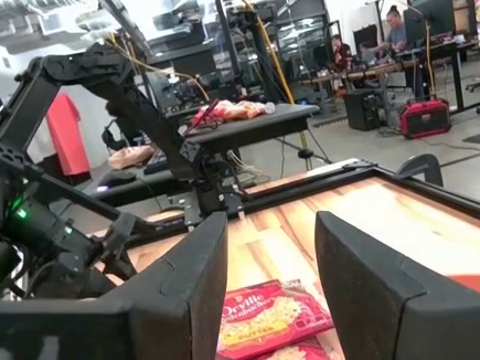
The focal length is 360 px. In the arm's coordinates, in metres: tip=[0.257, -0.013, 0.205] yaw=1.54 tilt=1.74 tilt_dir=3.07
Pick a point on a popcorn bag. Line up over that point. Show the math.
Popcorn bag: pixel (274, 315)
Spot straight below the gripper: below the picture
Error right in the picture ≈ -0.022 m
Error up in the picture ≈ 0.242 m
Picture right, in the arm's axes = (cos(yaw), sin(yaw)) = (cos(1.54), sin(1.54)) = (0.031, 1.000)
Picture up, in the arm's axes = (-sin(yaw), cos(yaw)) = (-1.000, 0.031)
Move = error right * picture right + error up * picture up = -0.022 * (0.031, 1.000) + 0.242 * (-1.000, 0.031) = (-0.243, -0.014) m
Target = tip + move = (0.257, -0.013) + (-0.243, -0.014) = (0.014, -0.027) m
Distance to move = sqrt((-0.243)^2 + (-0.014)^2) = 0.243 m
Lined up to begin with (within 0.02 m)? 0.243 >= 0.02, so no
